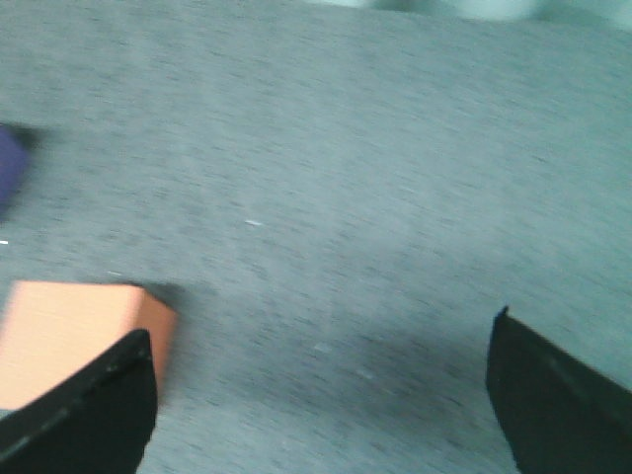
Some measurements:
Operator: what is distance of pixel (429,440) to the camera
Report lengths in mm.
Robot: 268 mm
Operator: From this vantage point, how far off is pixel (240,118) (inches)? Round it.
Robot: 14 in
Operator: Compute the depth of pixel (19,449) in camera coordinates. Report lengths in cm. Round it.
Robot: 7 cm
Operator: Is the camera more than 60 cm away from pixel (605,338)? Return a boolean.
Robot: false
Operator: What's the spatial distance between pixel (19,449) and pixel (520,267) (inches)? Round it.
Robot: 12 in
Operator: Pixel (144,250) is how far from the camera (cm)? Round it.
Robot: 32 cm
